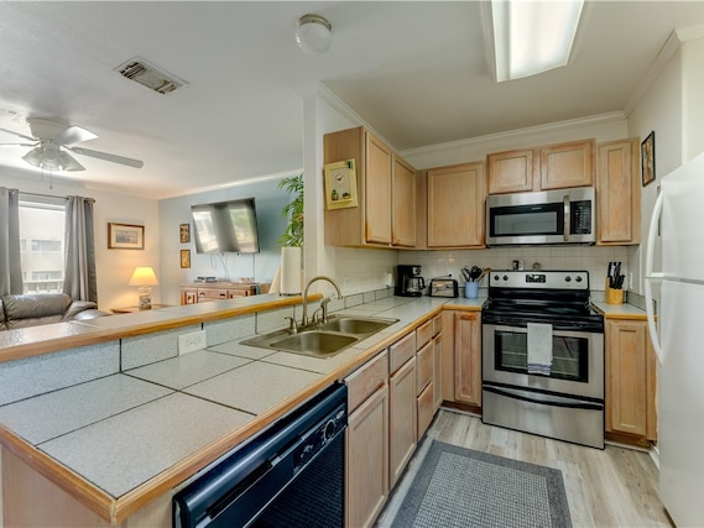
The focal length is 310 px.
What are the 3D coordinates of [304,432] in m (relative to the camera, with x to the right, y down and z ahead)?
(-0.14, 0.49, 0.93)

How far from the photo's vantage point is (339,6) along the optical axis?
58.2 inches

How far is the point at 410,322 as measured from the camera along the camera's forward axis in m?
1.92

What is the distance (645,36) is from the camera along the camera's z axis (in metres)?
1.68

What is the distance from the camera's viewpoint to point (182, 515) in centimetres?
60

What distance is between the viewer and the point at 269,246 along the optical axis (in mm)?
4608

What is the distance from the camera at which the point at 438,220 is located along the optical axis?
299 cm

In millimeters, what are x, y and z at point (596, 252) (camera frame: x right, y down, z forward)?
(2119, -97, 2682)

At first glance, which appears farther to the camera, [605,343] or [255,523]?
[605,343]

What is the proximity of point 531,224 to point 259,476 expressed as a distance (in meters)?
2.63

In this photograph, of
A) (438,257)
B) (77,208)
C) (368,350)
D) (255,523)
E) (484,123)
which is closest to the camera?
(255,523)

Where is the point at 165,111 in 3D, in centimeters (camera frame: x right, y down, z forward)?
(-149, -122, 253)

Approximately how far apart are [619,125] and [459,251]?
1.65 m

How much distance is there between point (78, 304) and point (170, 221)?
2.16m

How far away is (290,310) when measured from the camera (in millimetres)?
1839

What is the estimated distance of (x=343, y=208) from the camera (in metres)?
2.17

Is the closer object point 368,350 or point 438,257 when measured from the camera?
point 368,350

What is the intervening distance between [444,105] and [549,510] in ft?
8.66

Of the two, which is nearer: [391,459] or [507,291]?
[391,459]

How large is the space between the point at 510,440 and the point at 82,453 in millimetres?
2425

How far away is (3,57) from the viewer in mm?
1814

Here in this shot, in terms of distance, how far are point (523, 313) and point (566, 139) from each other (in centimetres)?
168

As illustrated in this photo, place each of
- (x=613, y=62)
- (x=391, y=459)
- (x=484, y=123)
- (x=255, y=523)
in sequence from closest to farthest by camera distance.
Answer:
1. (x=255, y=523)
2. (x=391, y=459)
3. (x=613, y=62)
4. (x=484, y=123)
